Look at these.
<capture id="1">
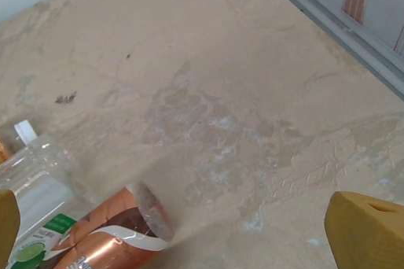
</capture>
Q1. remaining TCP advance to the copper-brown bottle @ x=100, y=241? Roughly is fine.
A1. Close to 85mm.

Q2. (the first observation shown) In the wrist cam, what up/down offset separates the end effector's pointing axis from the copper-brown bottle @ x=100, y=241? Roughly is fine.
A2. I'd say 127mm down.

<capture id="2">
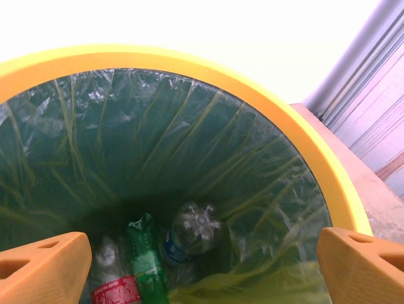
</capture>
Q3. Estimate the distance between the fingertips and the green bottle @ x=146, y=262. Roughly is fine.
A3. The fingertips are 271mm from the green bottle @ x=146, y=262.

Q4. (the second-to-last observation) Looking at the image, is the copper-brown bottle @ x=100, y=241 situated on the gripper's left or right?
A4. I'm going with left.

